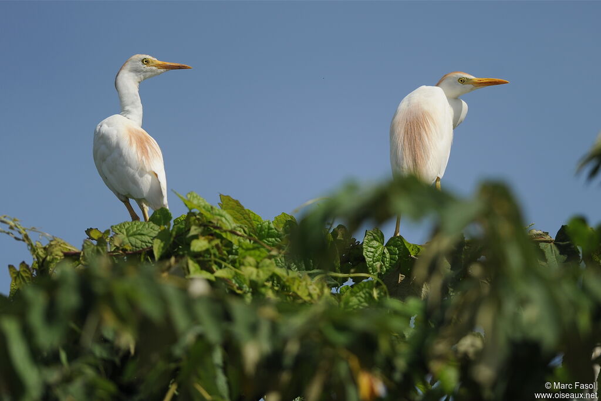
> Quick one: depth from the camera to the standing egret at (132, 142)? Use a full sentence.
The range from the camera to the standing egret at (132, 142) is 1.64 m.
